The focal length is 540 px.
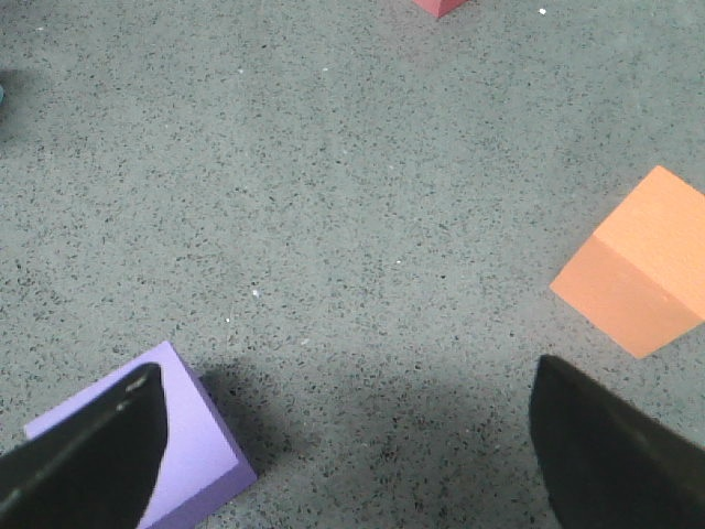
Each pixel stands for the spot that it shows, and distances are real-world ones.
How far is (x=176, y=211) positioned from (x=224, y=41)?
144mm

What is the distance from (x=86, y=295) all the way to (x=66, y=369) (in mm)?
41

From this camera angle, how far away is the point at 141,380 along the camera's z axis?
0.103 metres

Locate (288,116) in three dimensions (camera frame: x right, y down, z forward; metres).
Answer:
(-0.041, -0.090, 0.363)

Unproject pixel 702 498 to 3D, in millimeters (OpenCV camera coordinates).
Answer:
(44, 31, 68)

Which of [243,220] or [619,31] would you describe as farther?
[619,31]

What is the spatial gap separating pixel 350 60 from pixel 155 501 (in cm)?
30.5

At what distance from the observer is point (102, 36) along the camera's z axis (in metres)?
0.390

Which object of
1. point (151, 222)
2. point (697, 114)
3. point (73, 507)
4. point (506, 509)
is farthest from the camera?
point (697, 114)

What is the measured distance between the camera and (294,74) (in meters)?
0.381

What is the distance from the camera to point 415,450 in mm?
269

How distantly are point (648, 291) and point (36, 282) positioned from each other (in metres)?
0.315

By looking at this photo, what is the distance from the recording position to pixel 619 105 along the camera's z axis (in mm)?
379

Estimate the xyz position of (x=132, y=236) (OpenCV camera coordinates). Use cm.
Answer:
(-12.6, -0.9, 31.7)

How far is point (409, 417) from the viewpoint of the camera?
27.6 centimetres

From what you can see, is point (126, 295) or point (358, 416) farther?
point (126, 295)

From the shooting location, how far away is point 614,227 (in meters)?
0.260

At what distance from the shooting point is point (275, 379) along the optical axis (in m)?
0.282

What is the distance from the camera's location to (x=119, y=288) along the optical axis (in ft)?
0.990

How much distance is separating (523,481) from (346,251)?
0.492 feet

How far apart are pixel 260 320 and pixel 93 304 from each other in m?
0.091

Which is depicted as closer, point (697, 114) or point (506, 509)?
point (506, 509)

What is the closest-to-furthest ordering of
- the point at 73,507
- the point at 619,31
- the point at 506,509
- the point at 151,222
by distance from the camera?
the point at 73,507 < the point at 506,509 < the point at 151,222 < the point at 619,31
